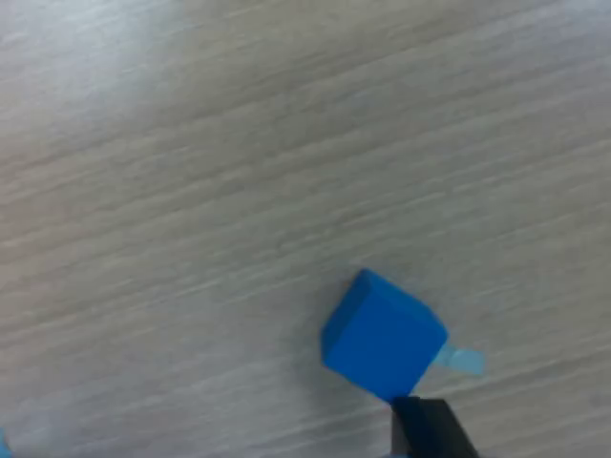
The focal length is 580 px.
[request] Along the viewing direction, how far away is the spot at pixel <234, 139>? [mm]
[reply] ~172 millimeters
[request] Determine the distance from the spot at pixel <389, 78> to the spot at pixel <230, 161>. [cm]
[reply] ~5.2 centimeters
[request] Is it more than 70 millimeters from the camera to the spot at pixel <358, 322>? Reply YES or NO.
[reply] YES
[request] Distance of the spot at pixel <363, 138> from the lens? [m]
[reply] ~0.173 meters
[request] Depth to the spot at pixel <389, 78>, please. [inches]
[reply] ~6.7 inches
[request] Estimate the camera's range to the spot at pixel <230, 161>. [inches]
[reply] ~6.8 inches
